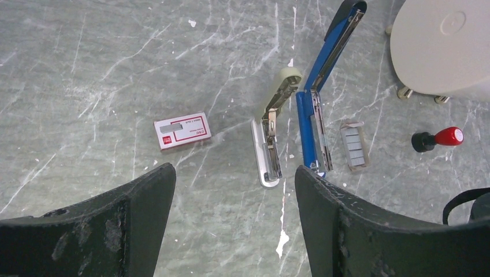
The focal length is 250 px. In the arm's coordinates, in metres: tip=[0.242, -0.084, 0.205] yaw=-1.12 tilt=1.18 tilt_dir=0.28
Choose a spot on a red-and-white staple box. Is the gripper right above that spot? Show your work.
Red-and-white staple box: at (182, 130)
Where the gripper would land: (182, 189)
Error right in the image ~ -0.007 m
Error up in the image ~ 0.075 m
Image right, in the arm's axes = (cos(yaw), sin(yaw)) = (cos(-1.12), sin(-1.12)) = (0.436, -0.900)
Image up, in the arm's axes = (-sin(yaw), cos(yaw)) = (0.900, 0.436)
Move = error right * image right + error up * image up = -0.007 * (0.436, -0.900) + 0.075 * (0.900, 0.436) = (0.064, 0.039) m
Target = tip + move = (0.242, -0.084) + (0.064, 0.039) = (0.306, -0.045) m
Distance to move = sqrt(0.064**2 + 0.039**2) = 0.075 m
Lined up (within 0.02 m)? 0.075 >= 0.02, so no
